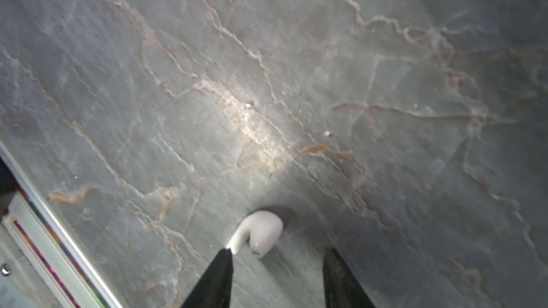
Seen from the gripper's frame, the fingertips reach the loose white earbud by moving 0.7 centimetres left, 1.0 centimetres up and 0.7 centimetres forward.
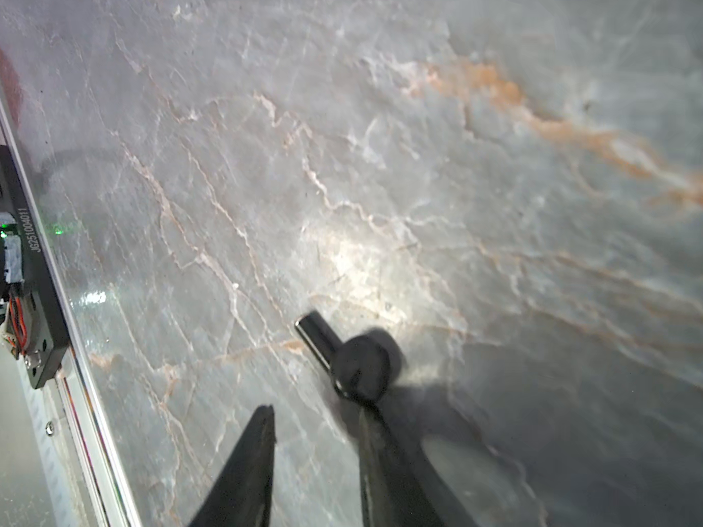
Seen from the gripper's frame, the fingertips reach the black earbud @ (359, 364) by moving 1.2 centimetres right, 1.6 centimetres up and 0.6 centimetres forward.
